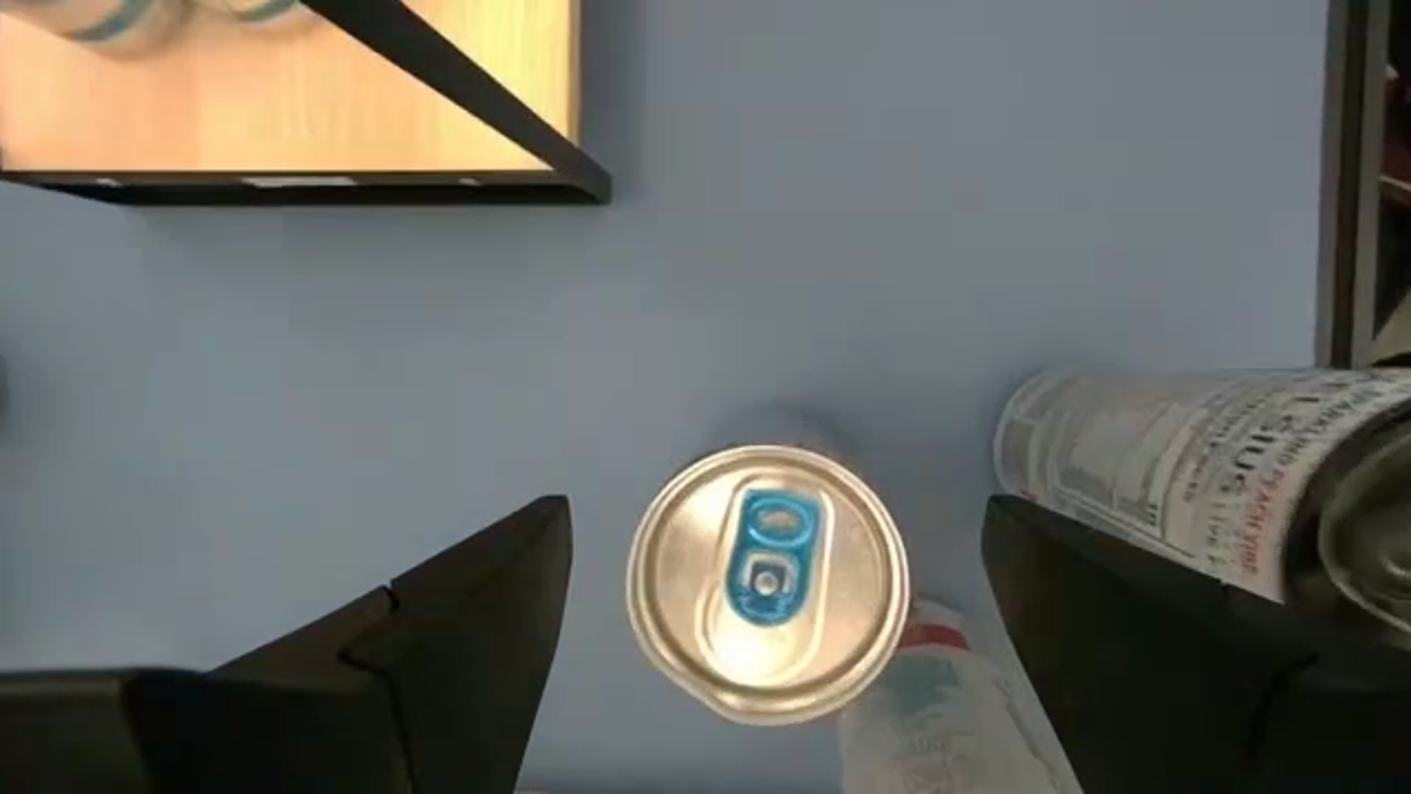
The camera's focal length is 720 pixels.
I'm curious how wide the can at (766, 563) is.

About 1.8 inches, judging by the image.

What distance separates the can at (766, 563) from the camera?

That's 4.7 inches.

